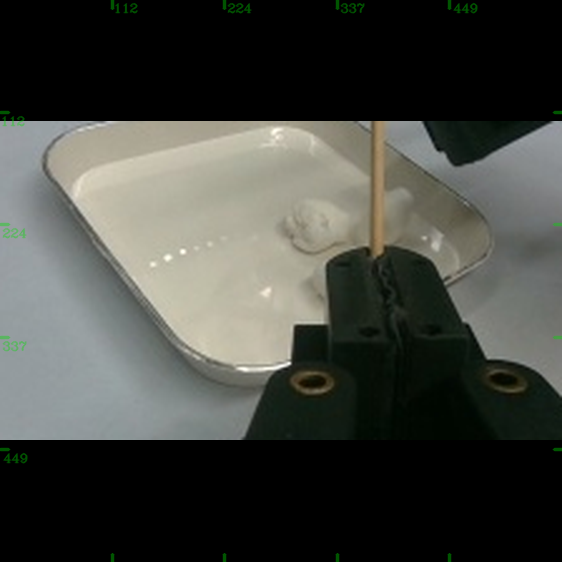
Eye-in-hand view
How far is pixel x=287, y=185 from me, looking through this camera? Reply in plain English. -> Roughly 26 cm from the viewpoint.
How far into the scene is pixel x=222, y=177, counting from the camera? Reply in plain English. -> It's roughly 26 cm from the lens.
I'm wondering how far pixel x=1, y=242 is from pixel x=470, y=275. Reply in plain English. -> approx 19 cm
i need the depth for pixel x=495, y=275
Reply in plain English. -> Looks like 24 cm.
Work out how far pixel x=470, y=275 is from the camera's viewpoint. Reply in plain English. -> I'd estimate 24 cm.
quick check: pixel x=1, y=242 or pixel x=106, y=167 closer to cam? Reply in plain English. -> It looks like pixel x=1, y=242 is nearer.
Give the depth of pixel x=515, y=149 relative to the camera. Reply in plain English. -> Maybe 33 cm.
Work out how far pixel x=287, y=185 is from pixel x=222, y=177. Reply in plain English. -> roughly 3 cm
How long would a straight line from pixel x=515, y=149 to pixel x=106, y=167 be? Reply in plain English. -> Just about 24 cm.
